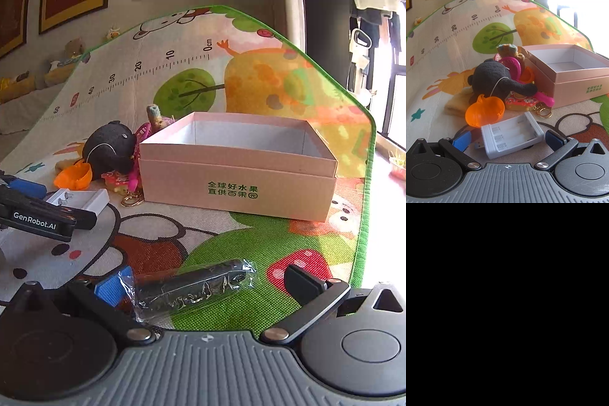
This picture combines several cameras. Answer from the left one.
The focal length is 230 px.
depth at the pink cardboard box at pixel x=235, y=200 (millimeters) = 229
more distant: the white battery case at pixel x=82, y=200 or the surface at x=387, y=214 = surface at x=387, y=214
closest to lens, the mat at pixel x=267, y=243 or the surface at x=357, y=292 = surface at x=357, y=292
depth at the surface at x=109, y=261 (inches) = 7.2
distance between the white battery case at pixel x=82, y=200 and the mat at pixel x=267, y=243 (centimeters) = 20.2
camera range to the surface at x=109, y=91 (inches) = 23.3
